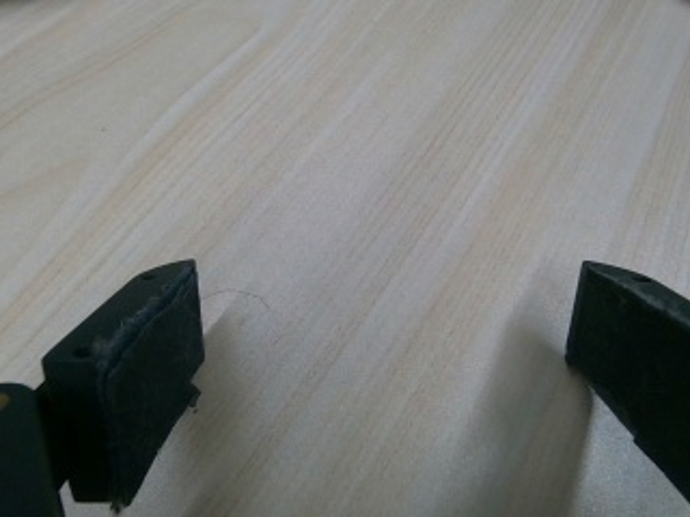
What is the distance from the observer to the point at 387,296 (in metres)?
0.111

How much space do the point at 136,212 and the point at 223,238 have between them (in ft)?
0.082

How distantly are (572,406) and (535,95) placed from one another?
3.63 inches

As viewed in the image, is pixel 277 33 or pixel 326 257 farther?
pixel 277 33

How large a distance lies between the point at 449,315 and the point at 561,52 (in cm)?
10.2

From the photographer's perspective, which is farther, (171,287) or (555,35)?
(555,35)

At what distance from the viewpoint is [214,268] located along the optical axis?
115mm

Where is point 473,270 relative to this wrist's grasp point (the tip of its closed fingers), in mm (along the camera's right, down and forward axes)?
(22, -5, 1)

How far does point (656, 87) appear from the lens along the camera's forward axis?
0.144 m

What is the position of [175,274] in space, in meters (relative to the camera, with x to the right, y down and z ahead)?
(-0.030, 0.003, 0.082)

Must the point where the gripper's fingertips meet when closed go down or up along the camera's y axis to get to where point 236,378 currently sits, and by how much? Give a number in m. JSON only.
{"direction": "down", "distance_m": 0.019}

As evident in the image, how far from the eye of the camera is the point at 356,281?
0.371 feet

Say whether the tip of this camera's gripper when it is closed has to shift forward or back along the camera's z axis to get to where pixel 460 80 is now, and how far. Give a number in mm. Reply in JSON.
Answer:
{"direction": "forward", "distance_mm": 32}

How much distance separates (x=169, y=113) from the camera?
139 millimetres

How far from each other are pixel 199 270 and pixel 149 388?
47mm

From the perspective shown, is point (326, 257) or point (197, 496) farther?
point (326, 257)

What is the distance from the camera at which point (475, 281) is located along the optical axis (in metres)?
0.113

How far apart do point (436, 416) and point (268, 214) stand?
64 millimetres

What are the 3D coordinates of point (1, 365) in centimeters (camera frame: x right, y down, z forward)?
(-7.6, 2.4, 10.3)

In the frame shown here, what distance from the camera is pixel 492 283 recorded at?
0.370ft

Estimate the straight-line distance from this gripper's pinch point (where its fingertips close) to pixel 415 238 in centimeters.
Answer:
1.6

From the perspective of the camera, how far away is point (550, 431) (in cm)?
9.6

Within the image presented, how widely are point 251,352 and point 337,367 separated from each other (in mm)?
20

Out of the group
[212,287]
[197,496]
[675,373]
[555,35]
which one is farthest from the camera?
[555,35]

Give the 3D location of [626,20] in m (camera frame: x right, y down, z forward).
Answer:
(0.096, -0.082, 0.159)

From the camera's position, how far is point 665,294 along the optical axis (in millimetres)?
75

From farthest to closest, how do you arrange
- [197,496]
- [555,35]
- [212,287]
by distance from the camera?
1. [555,35]
2. [212,287]
3. [197,496]
